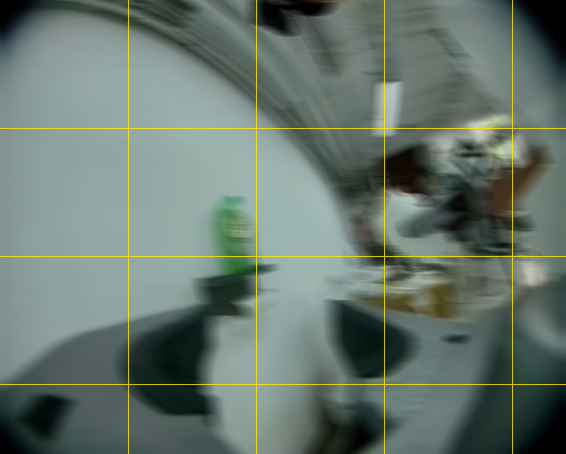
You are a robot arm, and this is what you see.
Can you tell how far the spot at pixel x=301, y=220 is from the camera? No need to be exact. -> 94 centimetres
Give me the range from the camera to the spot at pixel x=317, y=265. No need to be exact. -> 88 centimetres
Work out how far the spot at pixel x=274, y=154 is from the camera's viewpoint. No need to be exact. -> 100 centimetres
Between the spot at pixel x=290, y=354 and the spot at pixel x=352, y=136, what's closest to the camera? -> the spot at pixel x=290, y=354
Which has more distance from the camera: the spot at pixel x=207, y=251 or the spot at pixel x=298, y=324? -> the spot at pixel x=298, y=324
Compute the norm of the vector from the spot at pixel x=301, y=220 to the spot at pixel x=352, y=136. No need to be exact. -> 257 centimetres
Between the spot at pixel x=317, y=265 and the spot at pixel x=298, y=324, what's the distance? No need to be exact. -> 42 centimetres
